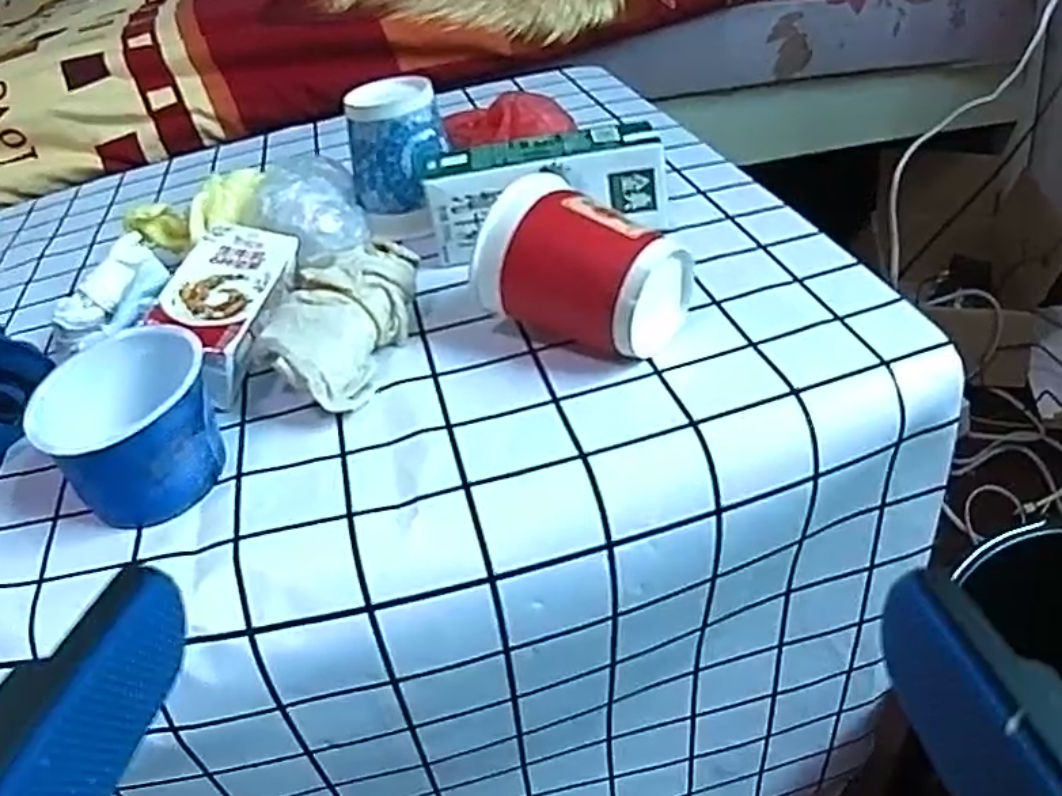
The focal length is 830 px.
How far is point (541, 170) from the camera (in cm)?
43.1
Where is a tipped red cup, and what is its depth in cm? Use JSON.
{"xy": [575, 285], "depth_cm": 34.6}
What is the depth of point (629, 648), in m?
0.340
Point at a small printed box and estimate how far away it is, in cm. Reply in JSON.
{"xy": [223, 294], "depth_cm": 38.9}
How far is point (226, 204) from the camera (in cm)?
46.1
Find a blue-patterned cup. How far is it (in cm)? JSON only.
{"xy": [390, 141], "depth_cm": 46.4}
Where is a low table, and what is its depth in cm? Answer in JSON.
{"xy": [575, 497], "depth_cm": 30.4}
